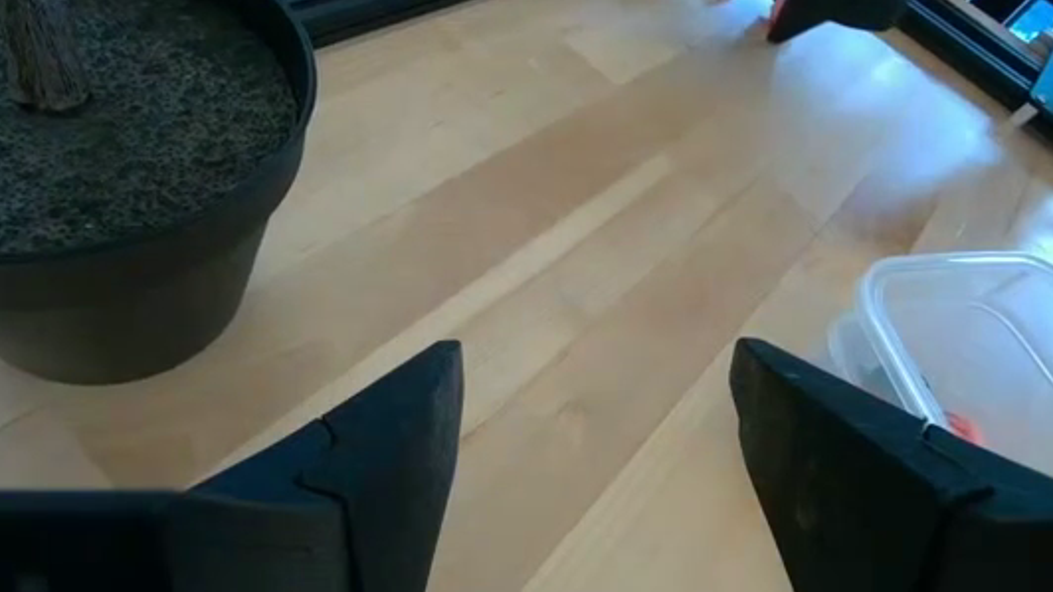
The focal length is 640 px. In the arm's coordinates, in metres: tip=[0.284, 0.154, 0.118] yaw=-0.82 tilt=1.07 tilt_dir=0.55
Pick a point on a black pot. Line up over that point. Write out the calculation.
Black pot: at (141, 309)
Where the gripper would land: (419, 566)
Offset right in the picture ≈ -0.091 m
Offset up in the picture ≈ 0.039 m
Picture right, in the arm's axes = (cos(yaw), sin(yaw)) = (cos(-0.82), sin(-0.82)) = (0.682, -0.731)
Picture up, in the arm's axes = (-sin(yaw), cos(yaw)) = (0.731, 0.682)
Move = offset right × picture right + offset up × picture up = -0.091 × (0.682, -0.731) + 0.039 × (0.731, 0.682) = (-0.034, 0.093) m
Target = tip + move = (0.284, 0.154) + (-0.034, 0.093) = (0.250, 0.247) m
Distance to move = √((-0.034)² + 0.093²) = 0.099 m
Lined up before the move (within 0.02 m)? 0.099 ≥ 0.02, so no
